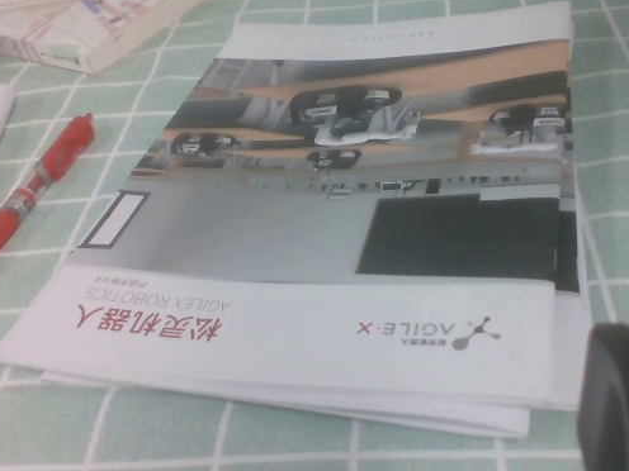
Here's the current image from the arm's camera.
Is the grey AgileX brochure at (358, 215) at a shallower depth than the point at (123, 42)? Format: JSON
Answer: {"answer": true}
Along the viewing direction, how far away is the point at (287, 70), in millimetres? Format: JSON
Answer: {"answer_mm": 458}
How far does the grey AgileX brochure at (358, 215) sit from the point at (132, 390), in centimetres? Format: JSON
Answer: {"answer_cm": 12.1}
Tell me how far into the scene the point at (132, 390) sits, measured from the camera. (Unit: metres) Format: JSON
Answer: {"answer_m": 0.295}
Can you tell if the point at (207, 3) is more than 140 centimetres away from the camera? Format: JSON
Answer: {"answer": false}
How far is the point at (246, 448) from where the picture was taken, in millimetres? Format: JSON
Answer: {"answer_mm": 268}
